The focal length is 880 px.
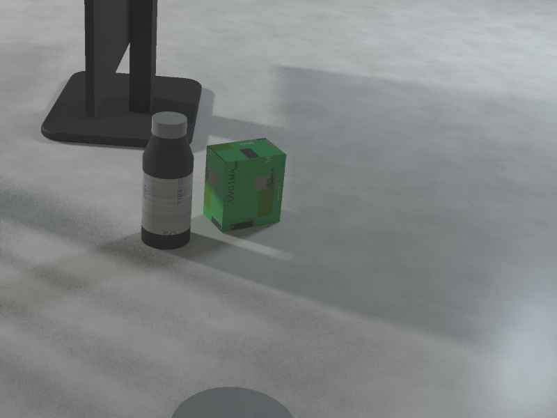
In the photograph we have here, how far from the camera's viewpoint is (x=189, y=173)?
768 mm

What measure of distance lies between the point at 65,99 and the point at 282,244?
0.399 metres

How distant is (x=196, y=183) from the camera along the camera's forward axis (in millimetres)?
916

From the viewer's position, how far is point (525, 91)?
1280mm

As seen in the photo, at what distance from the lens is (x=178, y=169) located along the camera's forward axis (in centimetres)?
75.7

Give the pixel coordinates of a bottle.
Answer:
(167,183)

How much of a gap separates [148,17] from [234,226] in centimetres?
30.7

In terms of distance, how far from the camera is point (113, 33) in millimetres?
895

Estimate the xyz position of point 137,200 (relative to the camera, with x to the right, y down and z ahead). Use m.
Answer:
(-0.139, -0.008, 0.869)

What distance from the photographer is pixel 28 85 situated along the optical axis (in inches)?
44.39

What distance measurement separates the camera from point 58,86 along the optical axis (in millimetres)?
1134

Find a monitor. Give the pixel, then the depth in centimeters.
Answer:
(101, 66), 83.1 centimeters

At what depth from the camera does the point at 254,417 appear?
54.8 centimetres

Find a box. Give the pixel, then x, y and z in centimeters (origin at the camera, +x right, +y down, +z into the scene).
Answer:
[244,184], at (-3.2, -2.3, 81.4)

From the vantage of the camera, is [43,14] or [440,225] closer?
[440,225]

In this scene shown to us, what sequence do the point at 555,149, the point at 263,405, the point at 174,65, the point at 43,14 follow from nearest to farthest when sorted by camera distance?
the point at 263,405 < the point at 555,149 < the point at 174,65 < the point at 43,14

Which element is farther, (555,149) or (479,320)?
(555,149)

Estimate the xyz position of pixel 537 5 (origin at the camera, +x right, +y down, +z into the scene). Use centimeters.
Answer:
(52.0, -40.8, 177.6)

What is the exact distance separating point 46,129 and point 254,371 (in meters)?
0.462

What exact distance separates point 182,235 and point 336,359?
7.90 inches
